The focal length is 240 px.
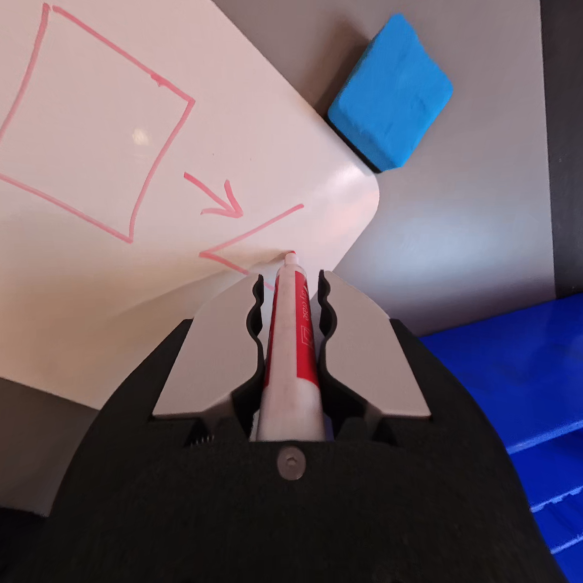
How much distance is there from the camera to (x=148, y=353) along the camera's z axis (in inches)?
6.43

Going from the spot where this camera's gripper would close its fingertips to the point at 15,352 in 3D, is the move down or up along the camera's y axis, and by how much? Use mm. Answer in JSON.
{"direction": "down", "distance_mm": 44}

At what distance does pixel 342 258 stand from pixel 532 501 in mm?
280

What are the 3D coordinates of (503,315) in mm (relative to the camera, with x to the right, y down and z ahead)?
(189, 22, 218)

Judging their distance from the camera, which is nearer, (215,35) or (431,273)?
(215,35)

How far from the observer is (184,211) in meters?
0.142

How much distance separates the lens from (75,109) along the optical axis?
0.118 m

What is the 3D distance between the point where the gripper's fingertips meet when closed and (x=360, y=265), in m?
0.061

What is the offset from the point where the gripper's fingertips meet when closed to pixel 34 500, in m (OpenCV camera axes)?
(-0.188, 0.161, 0.035)

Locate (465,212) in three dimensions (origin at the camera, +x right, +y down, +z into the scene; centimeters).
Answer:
(12.9, -5.8, 18.2)

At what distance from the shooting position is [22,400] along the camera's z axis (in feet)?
0.510

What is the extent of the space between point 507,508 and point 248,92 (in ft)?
0.595

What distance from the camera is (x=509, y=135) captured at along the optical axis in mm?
169

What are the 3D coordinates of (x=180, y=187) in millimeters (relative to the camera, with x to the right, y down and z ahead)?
(-62, -59, 138)

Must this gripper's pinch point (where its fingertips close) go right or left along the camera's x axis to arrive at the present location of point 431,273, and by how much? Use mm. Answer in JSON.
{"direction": "right", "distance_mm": 111}

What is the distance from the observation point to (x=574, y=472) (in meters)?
0.232

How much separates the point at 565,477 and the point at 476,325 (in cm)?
17.6

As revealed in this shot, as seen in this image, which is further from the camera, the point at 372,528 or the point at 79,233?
the point at 79,233

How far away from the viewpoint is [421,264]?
0.188 meters

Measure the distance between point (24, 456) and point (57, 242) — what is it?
0.154m

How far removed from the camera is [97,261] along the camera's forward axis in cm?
14.0

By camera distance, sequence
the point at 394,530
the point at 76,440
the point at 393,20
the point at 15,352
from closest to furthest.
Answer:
the point at 394,530 → the point at 393,20 → the point at 15,352 → the point at 76,440

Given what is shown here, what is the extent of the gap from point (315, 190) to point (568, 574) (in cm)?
34.6

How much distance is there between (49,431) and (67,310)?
0.298 ft

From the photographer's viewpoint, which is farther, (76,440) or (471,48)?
(76,440)

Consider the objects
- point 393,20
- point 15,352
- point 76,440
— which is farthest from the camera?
point 76,440

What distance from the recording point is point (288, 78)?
0.132m
